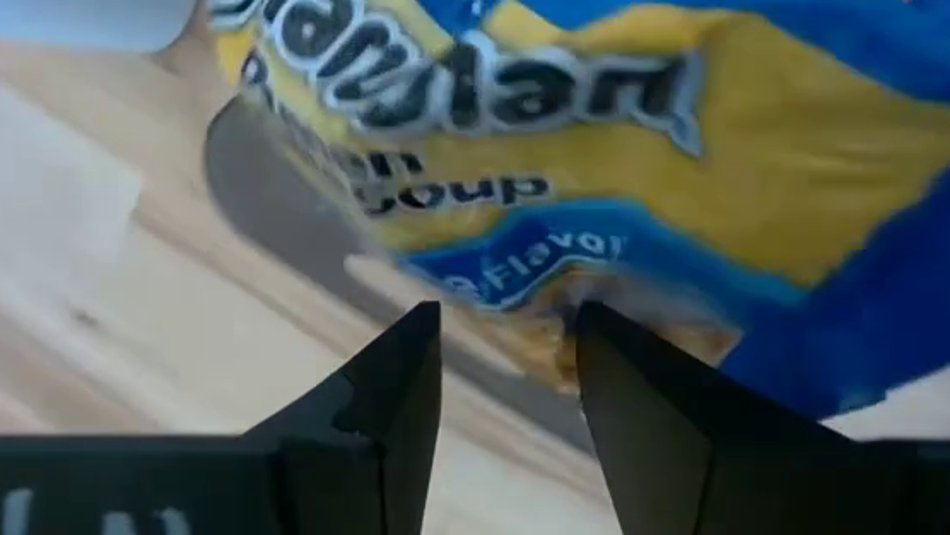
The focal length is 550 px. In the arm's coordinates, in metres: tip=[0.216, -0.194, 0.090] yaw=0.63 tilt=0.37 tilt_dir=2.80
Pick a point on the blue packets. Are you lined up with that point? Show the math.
Blue packets: at (592, 110)
Where the gripper would land: (512, 324)
Error right in the image: about 0.014 m
Error up in the image: about 0.036 m
Image right, in the arm's axes = (cos(yaw), sin(yaw)) = (cos(0.63), sin(0.63)) = (0.808, 0.589)
Image up, in the arm's axes = (-sin(yaw), cos(yaw)) = (-0.589, 0.808)
Move = error right * image right + error up * image up = 0.014 * (0.808, 0.589) + 0.036 * (-0.589, 0.808) = (-0.010, 0.037) m
New position = tip + move = (0.216, -0.194) + (-0.010, 0.037) = (0.206, -0.157) m
Distance to move = sqrt((-0.010)^2 + 0.037^2) = 0.038 m
Lined up (within 0.02 m)? 0.038 >= 0.02, so no
